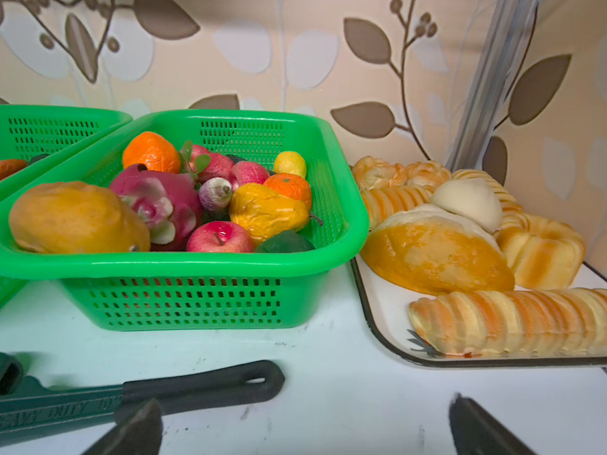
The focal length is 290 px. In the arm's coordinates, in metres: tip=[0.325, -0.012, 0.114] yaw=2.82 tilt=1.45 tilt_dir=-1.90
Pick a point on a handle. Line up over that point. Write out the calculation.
Handle: pixel (249, 382)
Where the gripper would land: below the image
Error right in the image ≈ -0.034 m
Error up in the image ≈ 0.075 m
Image right, in the arm's axes = (cos(yaw), sin(yaw)) = (cos(2.82), sin(2.82)) = (-0.949, 0.316)
Image up, in the arm's axes = (-sin(yaw), cos(yaw)) = (-0.316, -0.949)
Move = error right * image right + error up * image up = -0.034 * (-0.949, 0.316) + 0.075 * (-0.316, -0.949) = (0.009, -0.082) m
Goal = tip + move = (0.325, -0.012) + (0.009, -0.082) = (0.334, -0.094) m
Distance to move = sqrt(0.009^2 + (-0.082)^2) = 0.082 m
Lined up before the move (within 0.02 m)? 0.082 >= 0.02, so no
